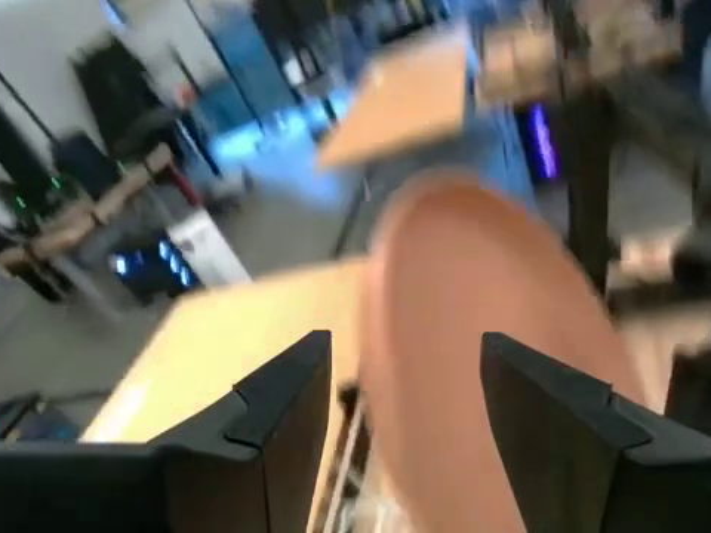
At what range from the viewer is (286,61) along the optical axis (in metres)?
4.239

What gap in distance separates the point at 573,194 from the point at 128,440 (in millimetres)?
1036

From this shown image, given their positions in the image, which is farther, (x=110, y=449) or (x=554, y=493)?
(x=554, y=493)

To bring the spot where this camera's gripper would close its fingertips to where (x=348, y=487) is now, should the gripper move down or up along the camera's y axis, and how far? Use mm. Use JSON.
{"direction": "down", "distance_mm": 308}

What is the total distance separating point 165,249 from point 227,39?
241.2cm

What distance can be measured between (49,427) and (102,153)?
2.032m

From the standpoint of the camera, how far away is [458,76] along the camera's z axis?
2483 mm

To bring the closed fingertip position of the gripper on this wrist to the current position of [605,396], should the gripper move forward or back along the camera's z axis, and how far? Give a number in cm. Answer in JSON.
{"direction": "back", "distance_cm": 3.8}

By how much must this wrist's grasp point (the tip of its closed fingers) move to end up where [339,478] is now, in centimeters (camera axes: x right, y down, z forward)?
(-3.6, 30.3, 61.5)

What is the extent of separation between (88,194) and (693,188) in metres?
3.643

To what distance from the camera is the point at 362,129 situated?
2.462m

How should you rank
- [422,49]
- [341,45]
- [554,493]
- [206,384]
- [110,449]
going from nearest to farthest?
[110,449], [554,493], [206,384], [422,49], [341,45]

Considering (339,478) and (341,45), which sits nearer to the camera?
(339,478)

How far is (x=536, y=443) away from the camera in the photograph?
3.07 inches

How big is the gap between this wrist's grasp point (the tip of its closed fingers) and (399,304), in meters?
0.057

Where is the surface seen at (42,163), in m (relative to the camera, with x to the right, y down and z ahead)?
(-2.169, -0.712, 3.338)

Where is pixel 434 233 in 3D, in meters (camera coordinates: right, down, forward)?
(0.035, -0.015, 0.211)

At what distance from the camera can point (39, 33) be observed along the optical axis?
4.313 m

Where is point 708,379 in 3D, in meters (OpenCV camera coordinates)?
(0.166, 0.053, 0.220)

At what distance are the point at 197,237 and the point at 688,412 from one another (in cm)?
168.7

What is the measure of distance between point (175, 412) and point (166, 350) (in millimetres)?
290

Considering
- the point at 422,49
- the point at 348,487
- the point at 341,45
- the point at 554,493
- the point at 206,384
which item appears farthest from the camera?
the point at 341,45

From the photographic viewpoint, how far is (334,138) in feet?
8.339

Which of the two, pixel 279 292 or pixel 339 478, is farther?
pixel 279 292

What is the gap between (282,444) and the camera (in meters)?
0.065

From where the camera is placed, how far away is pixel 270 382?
78 mm

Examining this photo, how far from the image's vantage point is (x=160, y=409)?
43.73 inches
